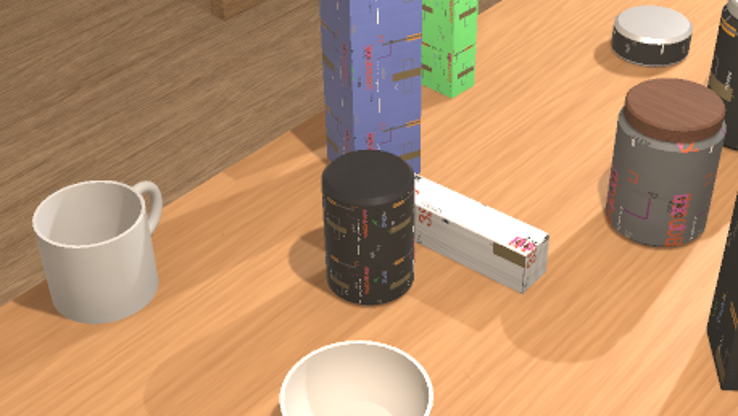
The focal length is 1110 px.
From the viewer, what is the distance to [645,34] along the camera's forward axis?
1.197 metres

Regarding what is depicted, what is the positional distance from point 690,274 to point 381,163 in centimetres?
28.3

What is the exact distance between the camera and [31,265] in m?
2.340

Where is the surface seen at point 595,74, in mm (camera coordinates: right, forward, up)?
(245, 1200, 144)

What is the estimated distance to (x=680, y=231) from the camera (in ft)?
3.120

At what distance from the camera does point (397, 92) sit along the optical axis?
39.14 inches

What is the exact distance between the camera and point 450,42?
1129mm

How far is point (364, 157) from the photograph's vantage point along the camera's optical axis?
0.892 m

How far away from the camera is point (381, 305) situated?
3.002 feet

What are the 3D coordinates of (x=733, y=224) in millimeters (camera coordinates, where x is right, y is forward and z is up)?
(266, 808, -12)

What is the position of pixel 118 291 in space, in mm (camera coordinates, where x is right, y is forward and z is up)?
(-200, 890, -66)

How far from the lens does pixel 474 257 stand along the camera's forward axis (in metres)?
0.938

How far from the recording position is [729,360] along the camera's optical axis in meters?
0.813
